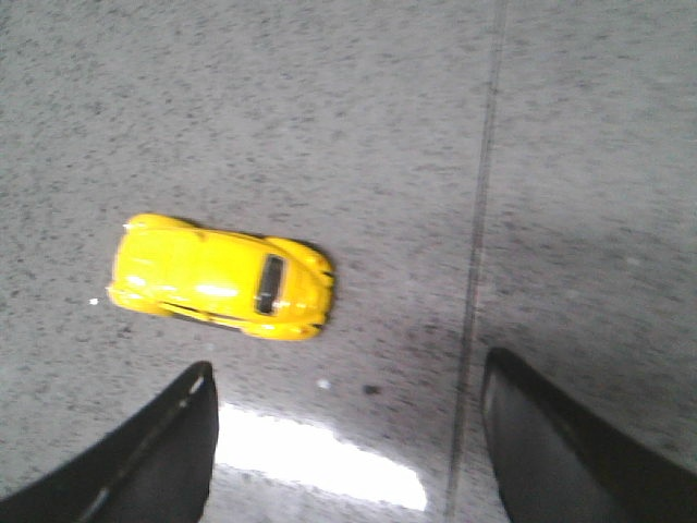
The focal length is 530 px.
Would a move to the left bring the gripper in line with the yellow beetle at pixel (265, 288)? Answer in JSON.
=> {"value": true}
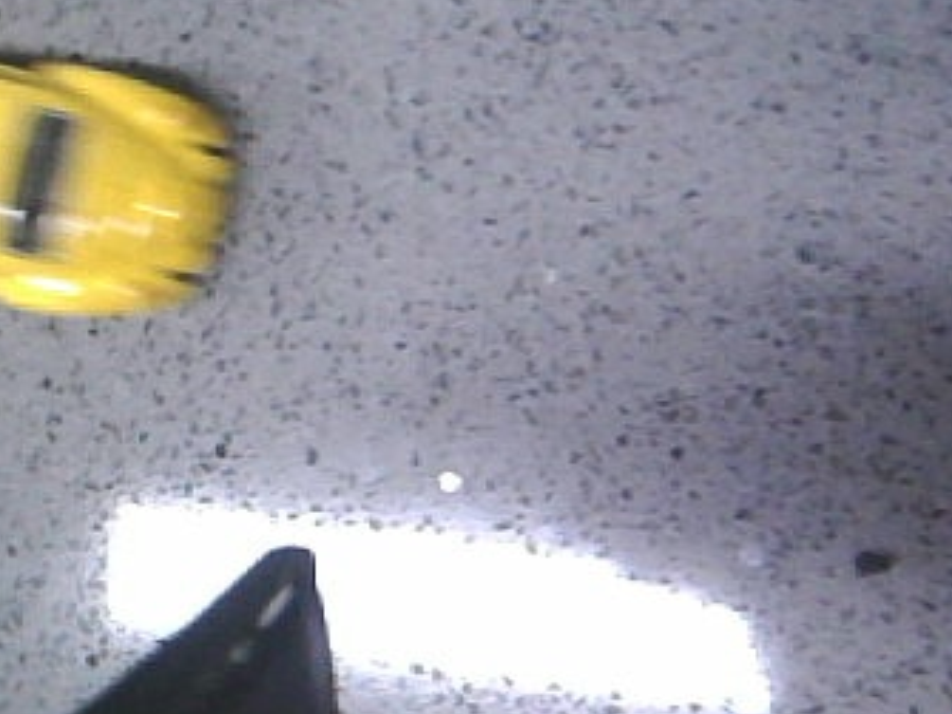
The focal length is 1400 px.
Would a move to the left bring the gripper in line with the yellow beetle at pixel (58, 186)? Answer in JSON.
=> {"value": true}
